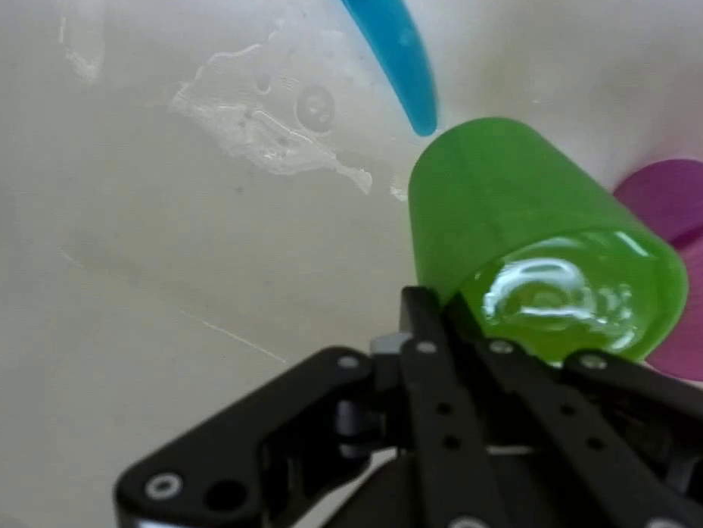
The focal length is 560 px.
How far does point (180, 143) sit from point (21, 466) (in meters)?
0.193

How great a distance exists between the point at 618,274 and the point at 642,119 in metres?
0.121

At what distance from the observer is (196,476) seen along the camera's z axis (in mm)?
86

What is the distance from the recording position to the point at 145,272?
35.3 centimetres

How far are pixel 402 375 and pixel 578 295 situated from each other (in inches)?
3.73

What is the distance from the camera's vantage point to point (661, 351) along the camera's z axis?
24.2 cm

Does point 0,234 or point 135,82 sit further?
point 0,234

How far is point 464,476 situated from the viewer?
80 millimetres

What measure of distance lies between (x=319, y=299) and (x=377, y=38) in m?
0.156

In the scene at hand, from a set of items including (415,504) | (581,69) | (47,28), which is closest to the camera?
(415,504)

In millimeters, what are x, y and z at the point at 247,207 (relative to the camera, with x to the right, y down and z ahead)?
(-60, -32, 319)

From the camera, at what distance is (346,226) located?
1.034 feet

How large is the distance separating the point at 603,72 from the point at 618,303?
0.412 ft

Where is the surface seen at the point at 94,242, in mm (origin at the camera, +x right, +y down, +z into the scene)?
(-163, -13, 346)

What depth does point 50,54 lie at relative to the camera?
28.6cm

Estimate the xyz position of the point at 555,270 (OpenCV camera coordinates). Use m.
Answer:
(0.066, 0.002, 0.184)

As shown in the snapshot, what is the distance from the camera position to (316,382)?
0.112m

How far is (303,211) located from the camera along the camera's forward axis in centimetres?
31.4

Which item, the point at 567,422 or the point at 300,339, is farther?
the point at 300,339

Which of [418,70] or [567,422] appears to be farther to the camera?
[418,70]

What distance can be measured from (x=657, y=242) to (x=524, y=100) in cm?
13.2

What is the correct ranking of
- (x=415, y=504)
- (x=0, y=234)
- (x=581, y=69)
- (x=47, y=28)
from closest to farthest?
(x=415, y=504)
(x=581, y=69)
(x=47, y=28)
(x=0, y=234)

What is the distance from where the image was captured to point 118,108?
0.983 ft
